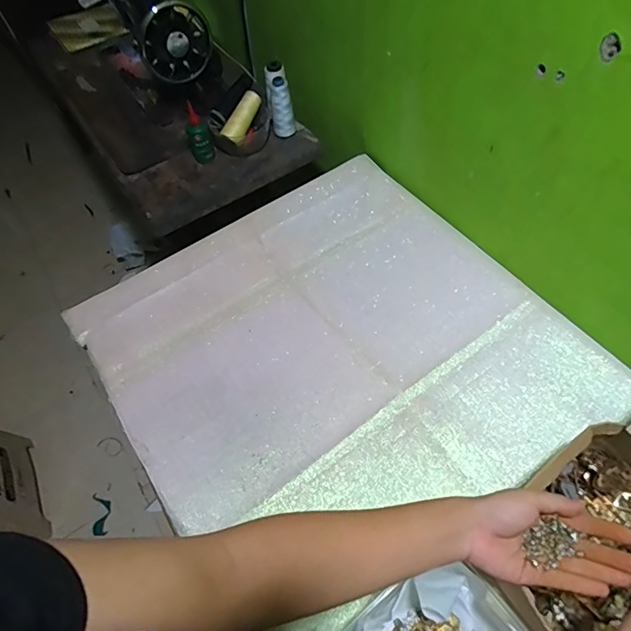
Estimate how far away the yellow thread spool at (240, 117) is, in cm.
87.9
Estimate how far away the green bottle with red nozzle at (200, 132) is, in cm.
84.0
